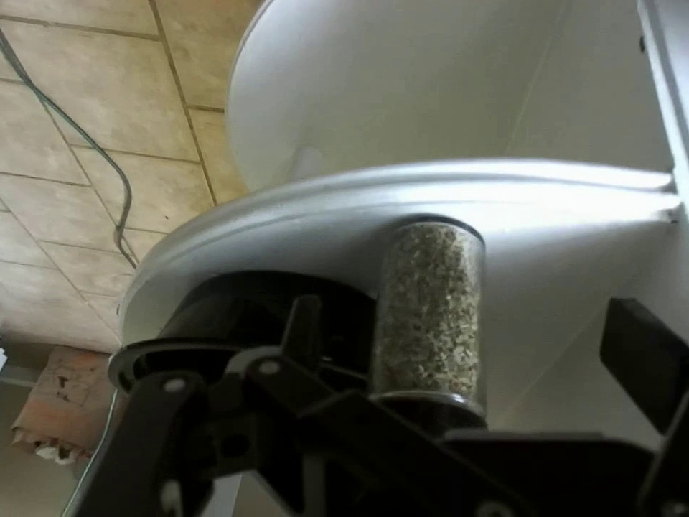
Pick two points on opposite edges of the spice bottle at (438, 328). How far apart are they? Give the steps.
Physical span ≈ 3.9 cm
Edges: (374, 328), (480, 328)
Span in pixels = 480 - 374 = 106 px
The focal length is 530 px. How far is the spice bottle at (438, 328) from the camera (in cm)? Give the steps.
Depth = focal length × physical span / span in pixels = 530 × 3.9 / 106 = 19.5 cm
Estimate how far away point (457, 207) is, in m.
0.21
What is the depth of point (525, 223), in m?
0.21
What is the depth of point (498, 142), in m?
0.54
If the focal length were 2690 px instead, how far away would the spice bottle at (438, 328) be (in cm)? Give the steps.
Depth = focal length × physical span / span in pixels = 2690 × 3.9 / 106 = 99.0 cm
